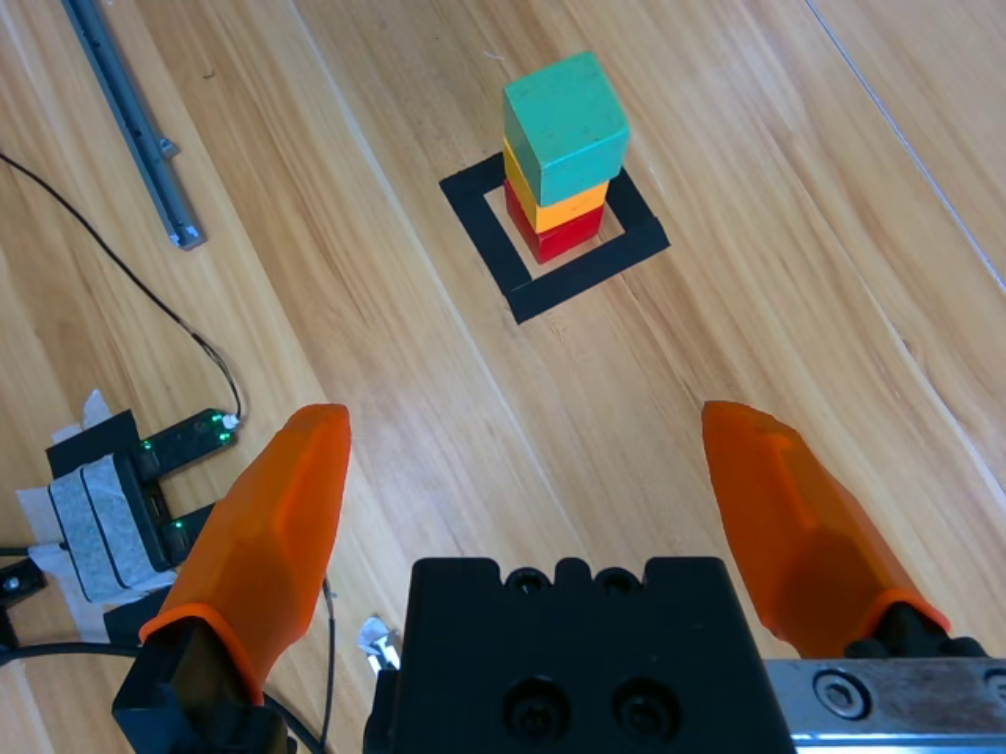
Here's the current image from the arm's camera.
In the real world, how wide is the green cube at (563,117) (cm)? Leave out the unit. 4.9
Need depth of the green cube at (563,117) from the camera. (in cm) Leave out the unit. 25.0
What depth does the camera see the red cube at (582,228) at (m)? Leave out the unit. 0.345
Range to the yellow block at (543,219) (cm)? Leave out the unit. 31.0
